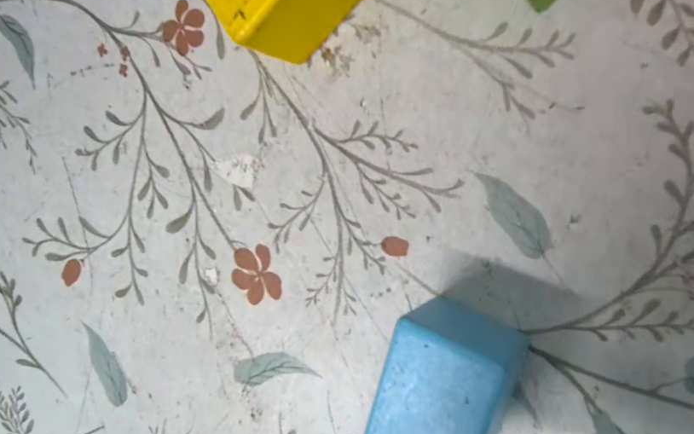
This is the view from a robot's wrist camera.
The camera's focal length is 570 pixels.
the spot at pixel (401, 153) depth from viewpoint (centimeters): 16.1
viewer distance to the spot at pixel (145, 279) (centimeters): 20.8
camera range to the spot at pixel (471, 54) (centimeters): 15.0
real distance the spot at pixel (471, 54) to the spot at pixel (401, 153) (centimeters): 3.1
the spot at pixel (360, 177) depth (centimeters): 16.7
